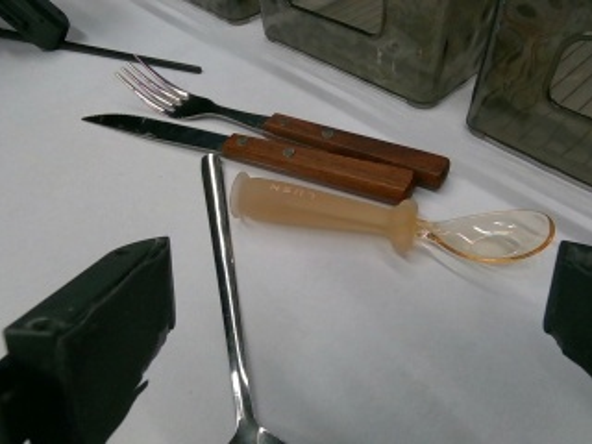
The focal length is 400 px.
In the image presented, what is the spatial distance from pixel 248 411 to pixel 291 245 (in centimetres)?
6.7

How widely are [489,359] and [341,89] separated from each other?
17.3cm

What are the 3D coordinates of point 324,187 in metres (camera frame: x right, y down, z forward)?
(0.014, -0.016, 0.188)

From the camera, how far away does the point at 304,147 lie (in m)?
0.19

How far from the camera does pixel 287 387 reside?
0.436 feet

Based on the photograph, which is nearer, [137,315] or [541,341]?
[137,315]

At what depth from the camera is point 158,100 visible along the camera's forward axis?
0.841ft

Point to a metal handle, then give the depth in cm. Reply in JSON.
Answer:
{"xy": [224, 278], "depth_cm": 16.4}

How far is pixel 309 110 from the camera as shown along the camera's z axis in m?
0.23

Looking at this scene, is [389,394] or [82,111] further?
[82,111]

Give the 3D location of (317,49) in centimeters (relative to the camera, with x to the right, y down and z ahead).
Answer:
(1.4, -11.2, 25.9)

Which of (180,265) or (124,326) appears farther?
(180,265)

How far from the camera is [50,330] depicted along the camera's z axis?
54mm

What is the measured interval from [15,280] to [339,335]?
0.14m

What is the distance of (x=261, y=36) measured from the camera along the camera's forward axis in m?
0.30

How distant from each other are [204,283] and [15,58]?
281 millimetres

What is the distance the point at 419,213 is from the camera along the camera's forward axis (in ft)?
0.57

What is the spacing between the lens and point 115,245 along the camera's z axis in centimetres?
18.3
